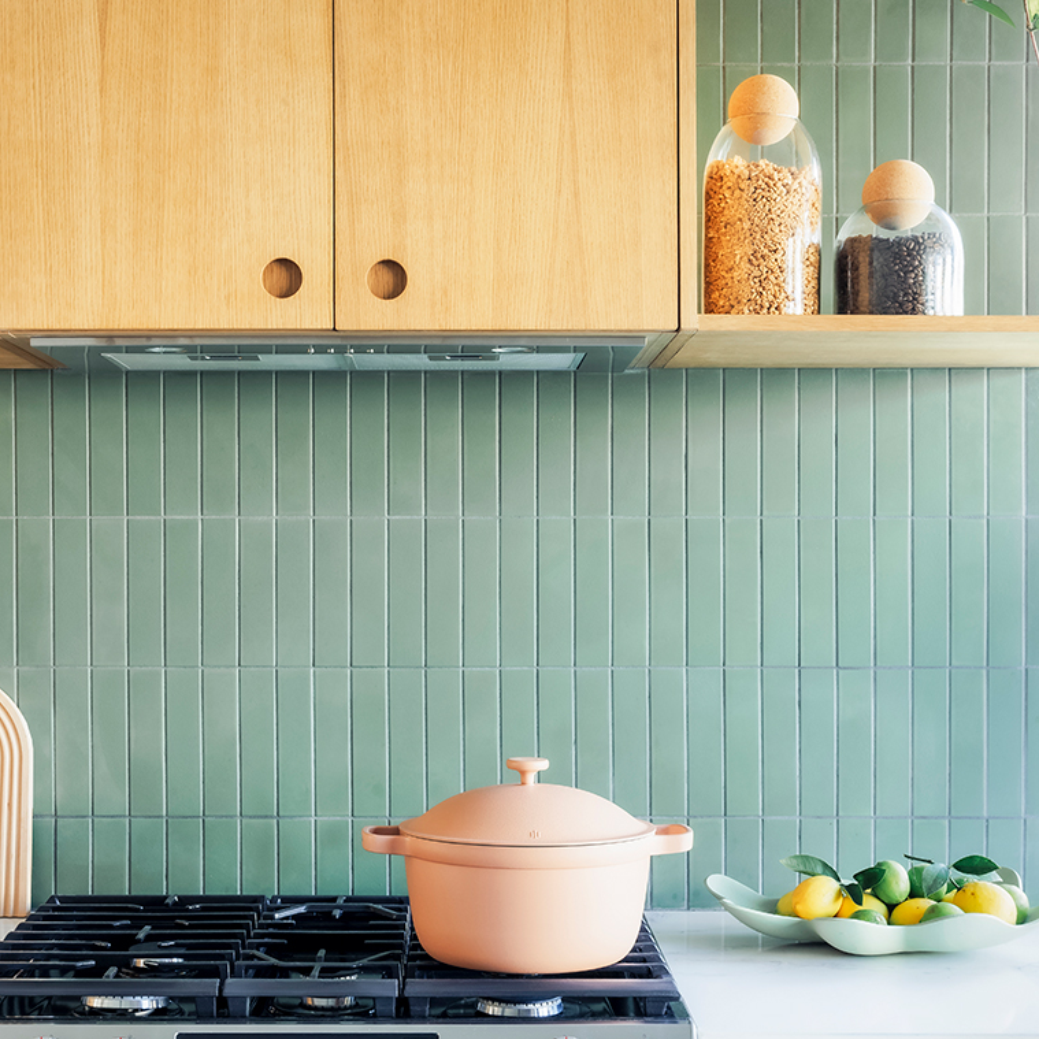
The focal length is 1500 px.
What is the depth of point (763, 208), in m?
1.838
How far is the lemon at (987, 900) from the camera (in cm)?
187.2
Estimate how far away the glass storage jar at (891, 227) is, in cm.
186.2
